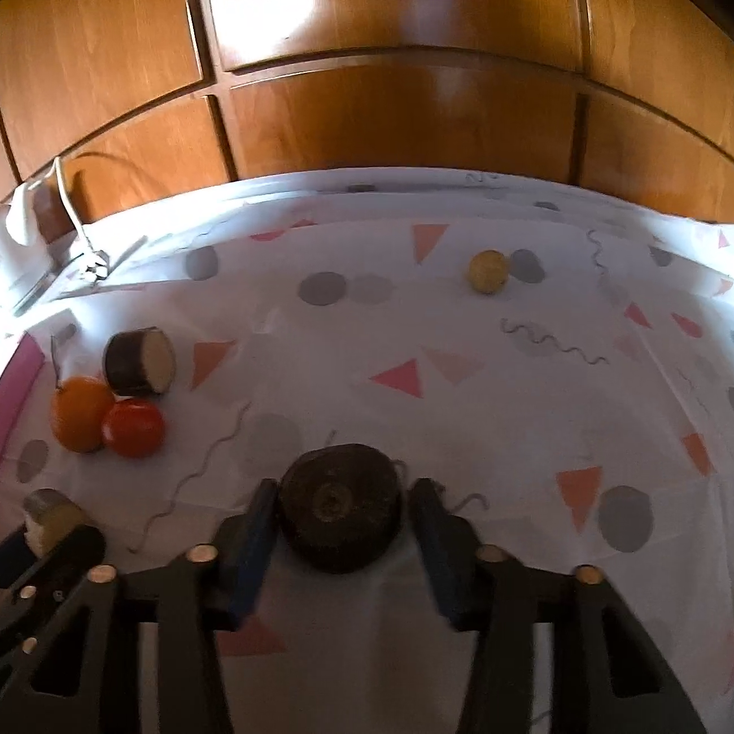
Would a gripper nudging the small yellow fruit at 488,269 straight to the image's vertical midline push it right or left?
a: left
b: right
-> a: left
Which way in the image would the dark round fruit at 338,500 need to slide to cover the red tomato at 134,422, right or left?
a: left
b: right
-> a: left
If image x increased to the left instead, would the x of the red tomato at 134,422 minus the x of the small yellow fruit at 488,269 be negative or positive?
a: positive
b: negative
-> a: positive
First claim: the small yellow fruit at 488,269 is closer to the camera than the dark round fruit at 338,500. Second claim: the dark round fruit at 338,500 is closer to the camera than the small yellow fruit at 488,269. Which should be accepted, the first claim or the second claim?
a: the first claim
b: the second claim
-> b: the second claim
